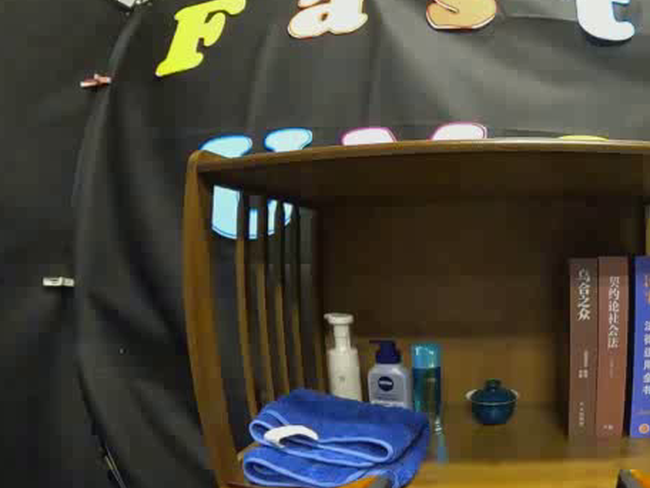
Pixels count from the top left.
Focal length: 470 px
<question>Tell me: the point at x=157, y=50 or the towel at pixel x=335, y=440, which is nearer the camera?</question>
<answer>the towel at pixel x=335, y=440</answer>
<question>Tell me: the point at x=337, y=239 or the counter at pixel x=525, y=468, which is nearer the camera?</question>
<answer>the counter at pixel x=525, y=468</answer>
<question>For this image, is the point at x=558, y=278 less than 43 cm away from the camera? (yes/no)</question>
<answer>no</answer>
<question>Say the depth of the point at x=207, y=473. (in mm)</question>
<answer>1277 mm</answer>
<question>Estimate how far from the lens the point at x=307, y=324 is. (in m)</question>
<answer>0.739 m</answer>
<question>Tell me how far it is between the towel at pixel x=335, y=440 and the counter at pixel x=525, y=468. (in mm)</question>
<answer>214 mm</answer>
